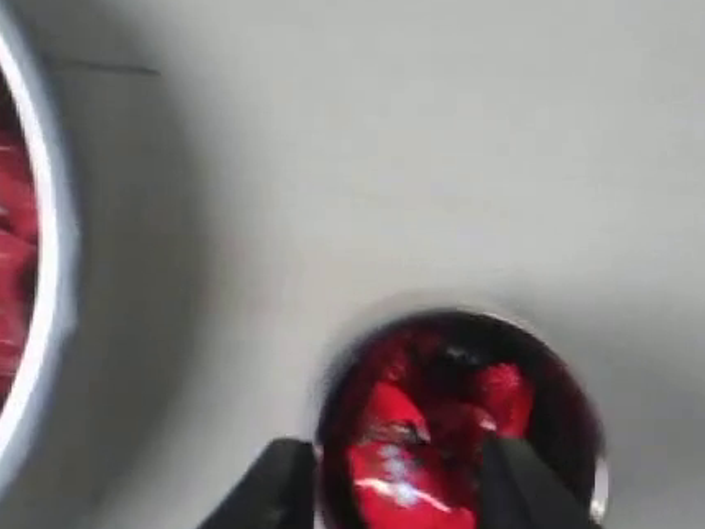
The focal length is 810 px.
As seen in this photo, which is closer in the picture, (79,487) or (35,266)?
(35,266)

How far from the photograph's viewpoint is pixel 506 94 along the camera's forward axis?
0.25m

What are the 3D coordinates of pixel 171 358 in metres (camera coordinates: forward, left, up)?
(0.253, 0.055, -0.029)

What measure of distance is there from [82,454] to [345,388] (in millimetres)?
114

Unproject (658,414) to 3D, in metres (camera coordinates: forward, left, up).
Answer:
(0.250, -0.096, -0.047)

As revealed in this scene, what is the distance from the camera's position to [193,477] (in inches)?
9.96

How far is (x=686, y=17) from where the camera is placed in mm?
252

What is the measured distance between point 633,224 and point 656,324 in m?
0.03

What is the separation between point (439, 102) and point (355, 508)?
133 mm

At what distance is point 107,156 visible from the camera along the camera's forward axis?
9.99 inches

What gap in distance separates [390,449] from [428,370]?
2.6 cm

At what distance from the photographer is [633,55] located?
25.2cm

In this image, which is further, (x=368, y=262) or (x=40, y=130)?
(x=368, y=262)

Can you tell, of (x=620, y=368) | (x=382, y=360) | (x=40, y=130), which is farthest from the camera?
(x=620, y=368)

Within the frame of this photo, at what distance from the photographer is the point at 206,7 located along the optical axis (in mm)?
253

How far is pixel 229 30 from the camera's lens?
25.3 cm

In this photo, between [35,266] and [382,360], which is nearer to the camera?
[382,360]

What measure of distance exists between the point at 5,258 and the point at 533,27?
169 mm

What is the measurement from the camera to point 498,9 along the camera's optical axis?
0.25m

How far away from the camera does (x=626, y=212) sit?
25.1cm

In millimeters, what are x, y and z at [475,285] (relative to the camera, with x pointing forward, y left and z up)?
(252, -39, -6)

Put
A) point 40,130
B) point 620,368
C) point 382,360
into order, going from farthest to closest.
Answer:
point 620,368
point 40,130
point 382,360

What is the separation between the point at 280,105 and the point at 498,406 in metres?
0.12
